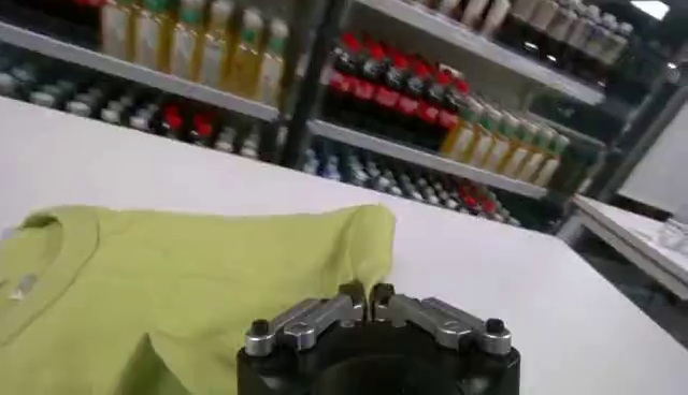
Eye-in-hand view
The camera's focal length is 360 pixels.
From the viewpoint of this photo, point (213, 267) is 29.9 centimetres away.
Point (84, 305) appears at a camera distance of 22.9 centimetres.
The distance separating point (212, 264) and point (213, 267) is roughly 0.4 centimetres.
Between point (416, 130) and point (654, 192), the greater distance from the camera belongs to point (654, 192).
